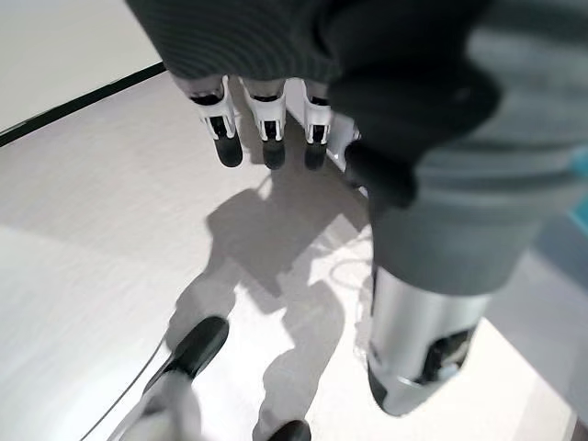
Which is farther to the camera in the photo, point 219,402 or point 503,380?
point 503,380

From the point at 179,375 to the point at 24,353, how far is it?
0.270 meters

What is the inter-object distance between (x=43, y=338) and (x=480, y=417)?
111.5 centimetres

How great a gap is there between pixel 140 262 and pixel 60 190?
215mm

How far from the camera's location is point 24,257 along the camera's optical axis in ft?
1.769

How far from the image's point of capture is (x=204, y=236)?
67.1 centimetres

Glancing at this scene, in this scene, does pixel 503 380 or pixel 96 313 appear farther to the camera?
pixel 503 380

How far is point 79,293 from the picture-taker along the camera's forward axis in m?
0.557

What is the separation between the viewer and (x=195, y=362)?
55.8 cm

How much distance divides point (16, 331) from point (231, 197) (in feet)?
1.598

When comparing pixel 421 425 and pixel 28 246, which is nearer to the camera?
pixel 28 246

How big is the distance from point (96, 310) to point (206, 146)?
0.446m

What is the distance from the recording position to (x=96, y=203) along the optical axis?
607 millimetres

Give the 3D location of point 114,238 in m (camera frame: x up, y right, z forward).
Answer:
(0.009, -0.374, 0.603)

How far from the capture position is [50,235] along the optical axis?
563 millimetres

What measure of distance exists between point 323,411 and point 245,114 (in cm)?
79.1

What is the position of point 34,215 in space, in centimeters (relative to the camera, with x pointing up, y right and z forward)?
(5.3, -50.6, 56.1)

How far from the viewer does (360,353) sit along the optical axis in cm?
74.8

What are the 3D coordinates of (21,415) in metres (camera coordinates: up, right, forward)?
(-0.291, -0.450, 0.470)

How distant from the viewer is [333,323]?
74.0 cm

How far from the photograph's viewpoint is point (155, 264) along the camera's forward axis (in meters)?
0.621
